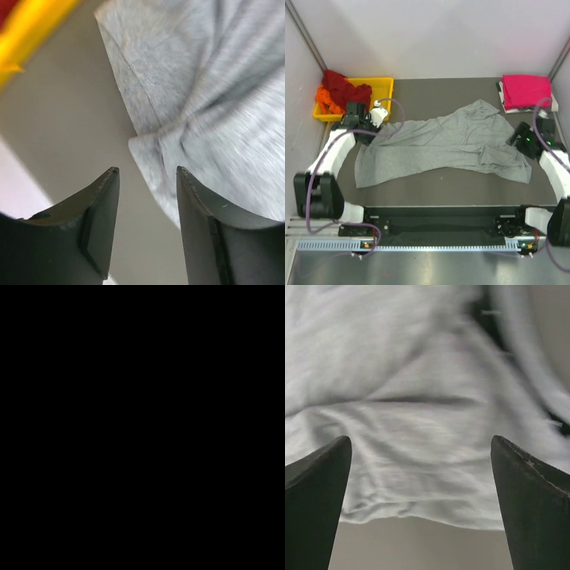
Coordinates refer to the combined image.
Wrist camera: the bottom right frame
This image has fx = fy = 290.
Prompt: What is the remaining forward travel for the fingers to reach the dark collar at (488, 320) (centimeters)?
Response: About 9.4 centimeters

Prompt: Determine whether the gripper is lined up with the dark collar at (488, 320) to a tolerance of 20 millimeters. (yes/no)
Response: No

